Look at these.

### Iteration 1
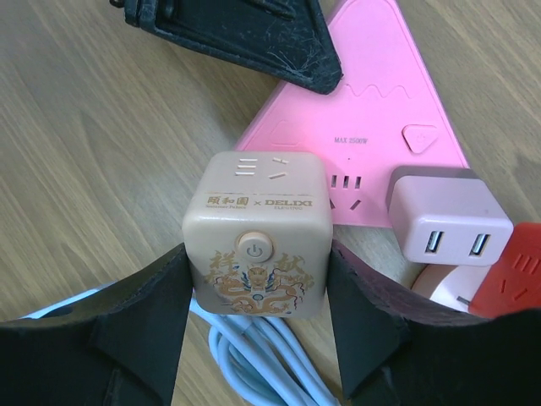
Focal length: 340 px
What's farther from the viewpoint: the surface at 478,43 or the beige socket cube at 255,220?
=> the surface at 478,43

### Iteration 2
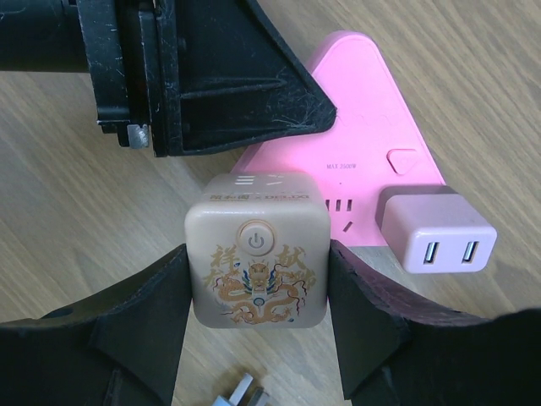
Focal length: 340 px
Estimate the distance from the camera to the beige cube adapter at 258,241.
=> about 12.4 centimetres
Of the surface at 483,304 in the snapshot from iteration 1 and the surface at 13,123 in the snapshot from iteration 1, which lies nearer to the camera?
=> the surface at 483,304 in the snapshot from iteration 1

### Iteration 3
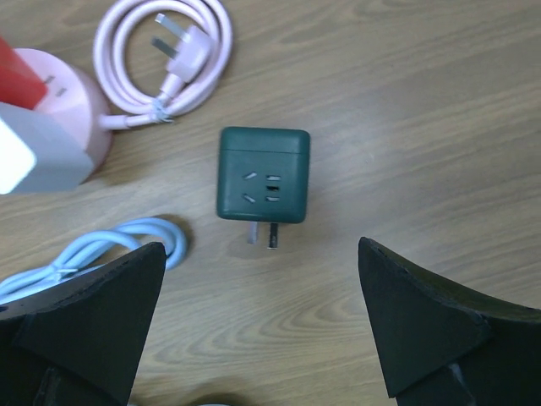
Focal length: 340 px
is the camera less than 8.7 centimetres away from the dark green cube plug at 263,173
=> no
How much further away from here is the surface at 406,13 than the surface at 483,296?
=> about 16.8 centimetres
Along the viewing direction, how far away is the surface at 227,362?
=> about 27.2 centimetres
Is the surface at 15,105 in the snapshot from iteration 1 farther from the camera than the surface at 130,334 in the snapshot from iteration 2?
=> yes
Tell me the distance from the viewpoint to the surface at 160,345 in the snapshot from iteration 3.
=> about 27.4 centimetres

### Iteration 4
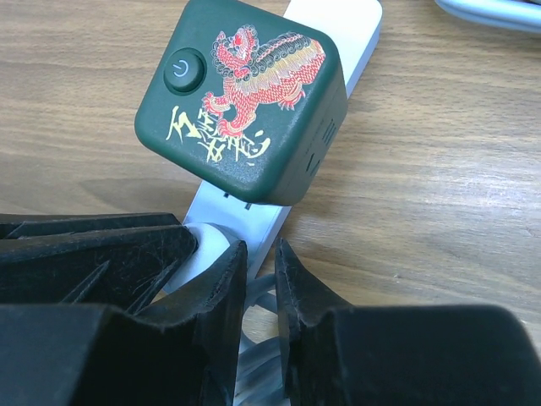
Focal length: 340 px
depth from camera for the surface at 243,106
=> about 10.4 centimetres
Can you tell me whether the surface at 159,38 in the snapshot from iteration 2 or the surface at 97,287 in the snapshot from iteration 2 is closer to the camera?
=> the surface at 159,38 in the snapshot from iteration 2
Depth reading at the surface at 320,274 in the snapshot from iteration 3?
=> about 26.6 centimetres
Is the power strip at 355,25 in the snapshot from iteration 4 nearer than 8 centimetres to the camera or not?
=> no
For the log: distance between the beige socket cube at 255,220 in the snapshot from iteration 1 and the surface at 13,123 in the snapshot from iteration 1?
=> about 23.0 centimetres
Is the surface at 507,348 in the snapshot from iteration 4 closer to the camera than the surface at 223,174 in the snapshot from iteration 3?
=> yes
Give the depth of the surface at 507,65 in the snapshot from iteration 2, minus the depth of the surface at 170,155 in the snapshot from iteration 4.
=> 11.6 centimetres
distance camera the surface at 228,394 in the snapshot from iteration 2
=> about 23.1 centimetres
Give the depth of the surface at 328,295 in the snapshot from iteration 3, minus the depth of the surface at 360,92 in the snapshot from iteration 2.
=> 10.5 centimetres
